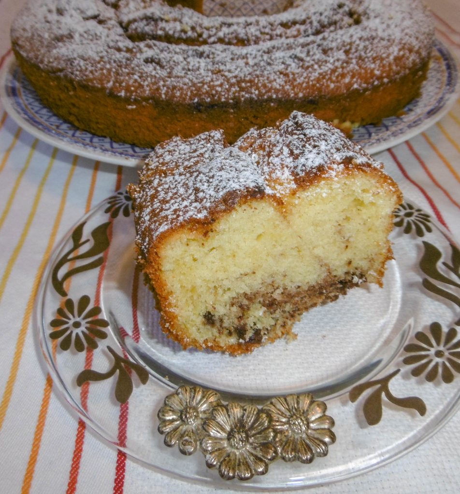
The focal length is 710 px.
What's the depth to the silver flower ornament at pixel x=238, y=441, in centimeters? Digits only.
22.0
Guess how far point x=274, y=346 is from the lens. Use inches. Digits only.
10.4
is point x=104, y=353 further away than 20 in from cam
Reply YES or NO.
NO
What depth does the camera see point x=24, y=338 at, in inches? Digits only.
10.8
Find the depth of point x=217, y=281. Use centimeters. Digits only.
25.2
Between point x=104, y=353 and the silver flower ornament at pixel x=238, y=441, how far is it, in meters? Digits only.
0.062
